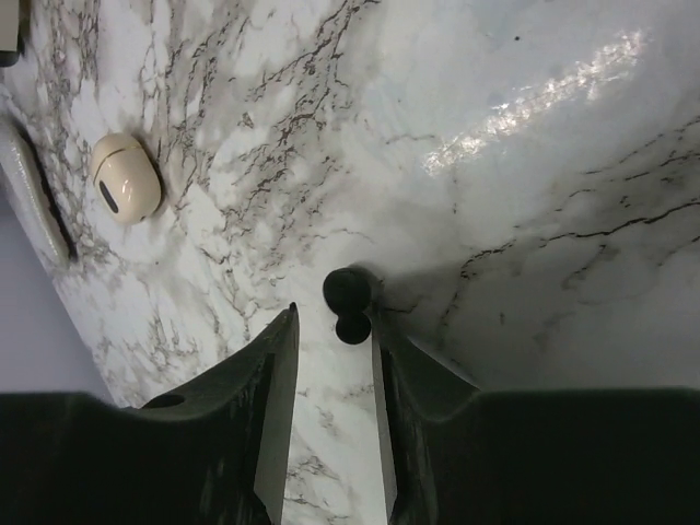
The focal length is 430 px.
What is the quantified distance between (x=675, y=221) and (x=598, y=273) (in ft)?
0.061

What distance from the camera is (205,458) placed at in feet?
0.199

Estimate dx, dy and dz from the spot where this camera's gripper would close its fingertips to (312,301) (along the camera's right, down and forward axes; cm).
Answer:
(-1.1, -0.5, 2.9)

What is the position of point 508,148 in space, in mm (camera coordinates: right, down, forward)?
(36, -27, 100)

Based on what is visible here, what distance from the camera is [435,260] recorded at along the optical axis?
12.6 cm

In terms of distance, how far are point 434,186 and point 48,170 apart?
0.418 metres

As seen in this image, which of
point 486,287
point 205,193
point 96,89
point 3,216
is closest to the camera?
point 486,287

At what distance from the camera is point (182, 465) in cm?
5.3

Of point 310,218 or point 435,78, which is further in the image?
point 310,218

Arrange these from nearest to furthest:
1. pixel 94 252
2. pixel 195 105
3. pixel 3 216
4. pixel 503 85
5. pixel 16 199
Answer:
pixel 503 85 → pixel 195 105 → pixel 94 252 → pixel 16 199 → pixel 3 216

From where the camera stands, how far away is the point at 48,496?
0.115ft

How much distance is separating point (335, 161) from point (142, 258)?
222 mm

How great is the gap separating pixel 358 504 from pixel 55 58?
330 millimetres

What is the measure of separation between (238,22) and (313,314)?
112 millimetres

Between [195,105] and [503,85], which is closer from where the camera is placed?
[503,85]

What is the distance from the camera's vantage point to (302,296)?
0.597 ft

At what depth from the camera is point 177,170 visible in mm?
218

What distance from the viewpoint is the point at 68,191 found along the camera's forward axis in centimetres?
37.7

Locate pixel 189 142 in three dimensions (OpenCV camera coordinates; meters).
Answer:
(-0.076, -0.057, 0.199)

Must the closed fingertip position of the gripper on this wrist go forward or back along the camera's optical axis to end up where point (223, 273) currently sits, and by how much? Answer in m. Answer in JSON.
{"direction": "forward", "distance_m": 0.076}

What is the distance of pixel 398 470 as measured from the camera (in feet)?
0.285

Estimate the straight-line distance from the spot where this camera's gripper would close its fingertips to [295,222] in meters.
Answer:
0.043

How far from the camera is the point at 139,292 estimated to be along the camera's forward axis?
0.341m

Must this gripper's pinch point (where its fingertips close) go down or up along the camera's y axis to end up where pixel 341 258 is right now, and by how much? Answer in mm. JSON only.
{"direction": "up", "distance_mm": 22}

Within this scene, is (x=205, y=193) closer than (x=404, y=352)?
No

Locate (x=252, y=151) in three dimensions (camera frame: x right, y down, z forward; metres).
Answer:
(-0.040, -0.044, 0.168)

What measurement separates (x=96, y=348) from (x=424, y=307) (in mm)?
573
